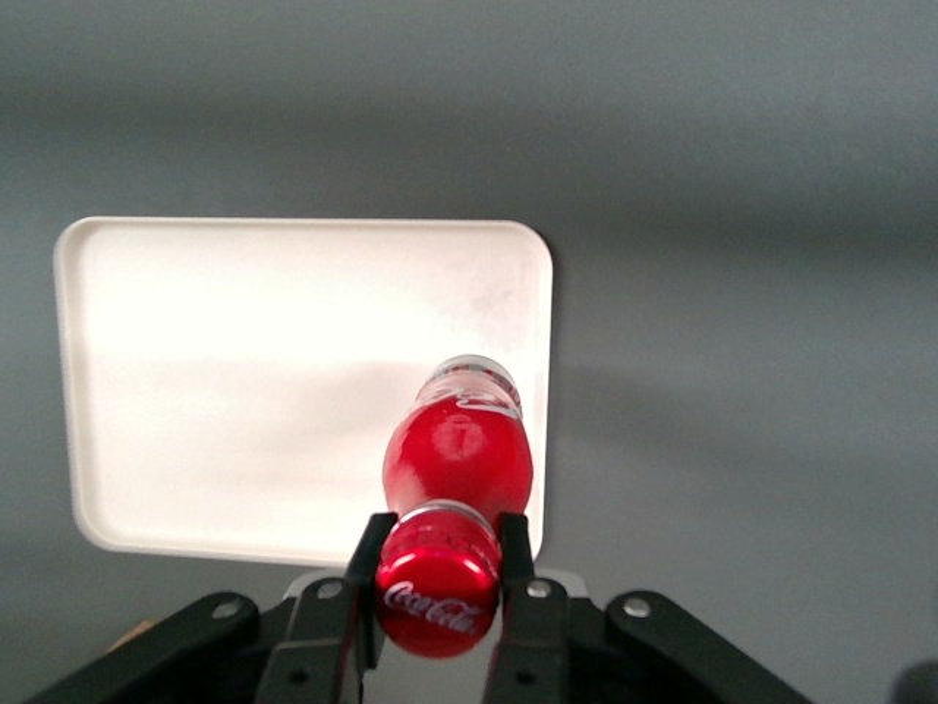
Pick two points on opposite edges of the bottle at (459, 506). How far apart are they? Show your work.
Real size ≈ 3.9 cm
Edges: (387, 501), (523, 511)
Size in pixels = √((523 - 387)² + (511 - 501)²) = 136 px
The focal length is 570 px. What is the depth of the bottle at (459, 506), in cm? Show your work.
Distance from the camera = focal length × real size / size in pixels = 570 × 3.9 / 136 = 16.3 cm
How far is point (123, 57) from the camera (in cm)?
40.0
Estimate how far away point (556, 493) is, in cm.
42.7
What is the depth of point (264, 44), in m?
0.393
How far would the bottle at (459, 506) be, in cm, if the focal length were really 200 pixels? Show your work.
Distance from the camera = focal length × real size / size in pixels = 200 × 3.9 / 136 = 5.7 cm
